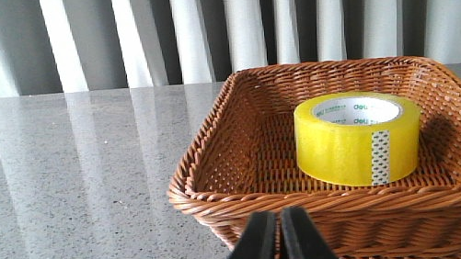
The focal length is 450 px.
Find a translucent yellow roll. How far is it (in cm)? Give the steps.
Pixel: (355, 137)
Edges: (295, 139), (418, 139)
Span in the image = 418 − 295 = 123 px
Physical span ≈ 10.3 cm
Distance from the camera = focal length × physical span / span in the image = 450 × 10.3 / 123 = 37.7 cm
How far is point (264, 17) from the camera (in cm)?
76.4
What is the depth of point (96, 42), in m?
0.77
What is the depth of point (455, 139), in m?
0.40
